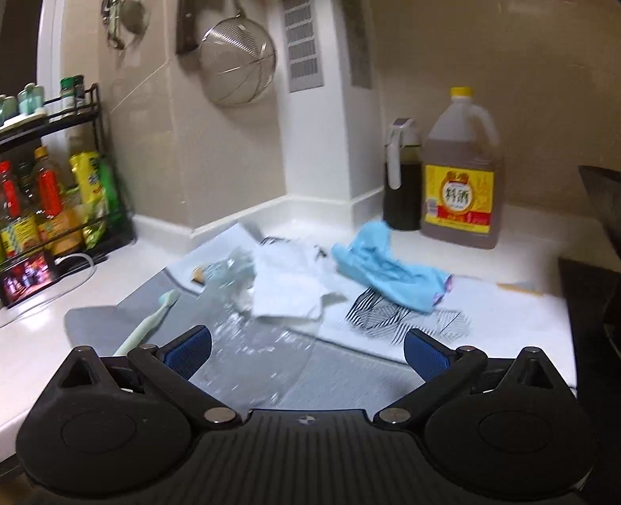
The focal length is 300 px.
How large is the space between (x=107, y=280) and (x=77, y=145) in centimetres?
47.8

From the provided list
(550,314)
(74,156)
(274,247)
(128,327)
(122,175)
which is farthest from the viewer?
(122,175)

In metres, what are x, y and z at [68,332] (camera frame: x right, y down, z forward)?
(-0.296, 0.096, 0.262)

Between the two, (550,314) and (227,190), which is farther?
(227,190)

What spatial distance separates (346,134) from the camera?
18.79 inches

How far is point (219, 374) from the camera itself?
22.5 cm

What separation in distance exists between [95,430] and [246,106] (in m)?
0.53

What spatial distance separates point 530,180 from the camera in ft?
1.38

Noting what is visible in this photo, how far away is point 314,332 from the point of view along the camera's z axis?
0.27 meters

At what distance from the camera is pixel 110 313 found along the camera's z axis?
307mm

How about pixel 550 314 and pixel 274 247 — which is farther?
pixel 274 247

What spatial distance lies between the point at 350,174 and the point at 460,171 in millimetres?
192

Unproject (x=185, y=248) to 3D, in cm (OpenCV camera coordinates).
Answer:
(-21.1, -0.8, 46.7)

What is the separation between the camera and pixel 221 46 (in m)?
0.36

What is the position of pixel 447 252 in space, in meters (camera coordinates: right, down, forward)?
(0.214, -0.001, 0.430)

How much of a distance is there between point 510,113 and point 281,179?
0.47 metres

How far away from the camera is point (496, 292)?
10.67 inches

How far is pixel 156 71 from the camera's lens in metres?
0.37

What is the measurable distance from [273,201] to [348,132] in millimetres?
198

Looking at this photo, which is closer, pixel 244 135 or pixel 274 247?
pixel 274 247

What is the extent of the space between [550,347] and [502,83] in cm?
45.3

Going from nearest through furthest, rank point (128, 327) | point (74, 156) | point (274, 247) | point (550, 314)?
1. point (550, 314)
2. point (128, 327)
3. point (274, 247)
4. point (74, 156)

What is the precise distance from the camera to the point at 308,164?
1.786ft
